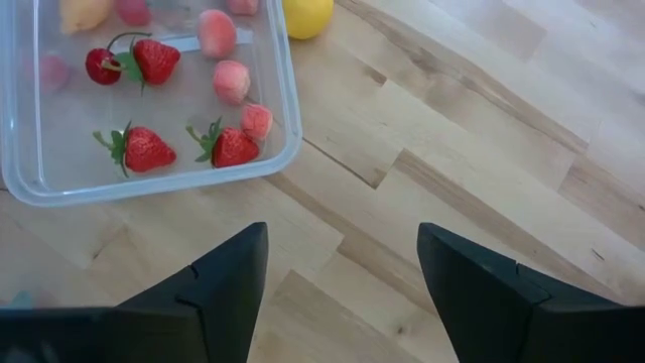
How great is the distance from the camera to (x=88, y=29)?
0.27 meters

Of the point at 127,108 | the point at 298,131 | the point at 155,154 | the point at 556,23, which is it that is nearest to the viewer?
the point at 298,131

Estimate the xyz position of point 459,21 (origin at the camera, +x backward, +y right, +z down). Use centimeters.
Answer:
(-29.6, 12.5, -14.5)

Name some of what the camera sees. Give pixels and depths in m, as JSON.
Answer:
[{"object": "yellow round fruit", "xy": [307, 15], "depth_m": 0.253}, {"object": "cherry", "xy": [102, 66], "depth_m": 0.241}]

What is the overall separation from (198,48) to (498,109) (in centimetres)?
26.1

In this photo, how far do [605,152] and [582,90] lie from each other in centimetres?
5.9

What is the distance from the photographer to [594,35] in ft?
1.00

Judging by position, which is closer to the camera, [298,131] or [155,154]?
[298,131]

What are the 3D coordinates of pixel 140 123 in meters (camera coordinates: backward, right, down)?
(-0.258, -0.143, -0.046)

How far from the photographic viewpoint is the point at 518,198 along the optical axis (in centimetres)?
27.1

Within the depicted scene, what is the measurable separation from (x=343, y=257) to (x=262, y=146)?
107mm

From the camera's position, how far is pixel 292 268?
24.8 centimetres

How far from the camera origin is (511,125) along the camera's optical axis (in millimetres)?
283

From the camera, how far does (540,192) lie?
0.27 m

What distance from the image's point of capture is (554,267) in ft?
0.86

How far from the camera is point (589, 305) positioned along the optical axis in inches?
2.28

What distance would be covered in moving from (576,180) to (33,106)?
40.6cm

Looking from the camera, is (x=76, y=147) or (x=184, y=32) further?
(x=184, y=32)
